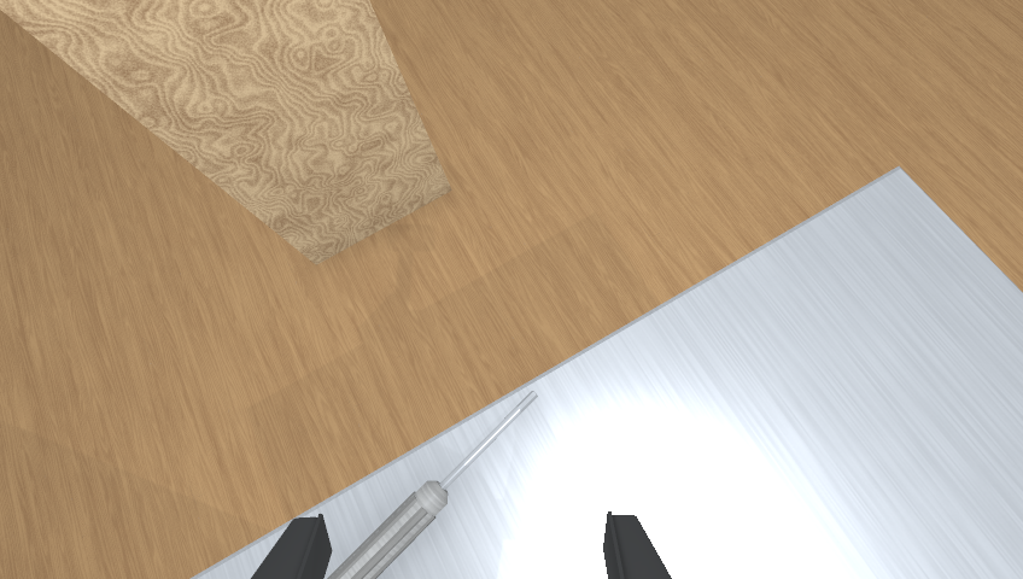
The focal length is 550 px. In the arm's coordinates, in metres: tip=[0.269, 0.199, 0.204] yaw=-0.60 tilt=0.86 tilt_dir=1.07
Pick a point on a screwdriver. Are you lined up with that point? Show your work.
Screwdriver: at (413, 515)
Spot straight below the gripper: (516, 505)
Gap right in the image ≈ -0.041 m
Gap up in the image ≈ -0.002 m
Image right, in the arm's axes = (cos(yaw), sin(yaw)) = (cos(-0.60), sin(-0.60)) = (0.825, -0.565)
Image up, in the arm's axes = (-sin(yaw), cos(yaw)) = (0.565, 0.825)
Move = gap right · image right + gap up · image up = -0.041 · (0.825, -0.565) + (-0.002) · (0.565, 0.825) = (-0.035, 0.022) m
New position = tip + move = (0.269, 0.199) + (-0.035, 0.022) = (0.234, 0.221) m
Length of the move = √((-0.035)² + 0.022²) = 0.041 m
Lined up (within 0.02 m)? 0.041 ≥ 0.02, so no
